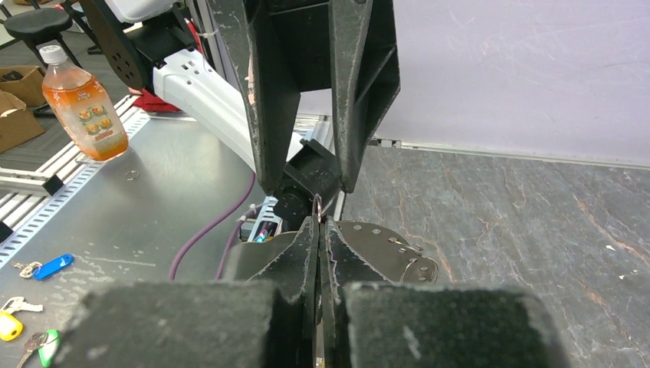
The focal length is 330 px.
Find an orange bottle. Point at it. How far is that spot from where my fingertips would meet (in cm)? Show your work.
Where the fingertips would meet: at (319, 222), depth ≈ 15.0 cm
Orange bottle: at (75, 93), depth ≈ 53.4 cm
Ahead = object depth − fingertip depth = 53.4 − 15.0 = 38.4 cm
Right of the fingertips ≈ -40.2 cm
Down from the fingertips ≈ -16.5 cm
Straight-line distance = √(ahead² + right² + down²) = √(38.4² + (-40.2)² + (-16.5)²) = 58.0 cm
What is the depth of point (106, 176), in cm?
60.3
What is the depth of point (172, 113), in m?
0.749
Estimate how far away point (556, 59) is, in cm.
54.9
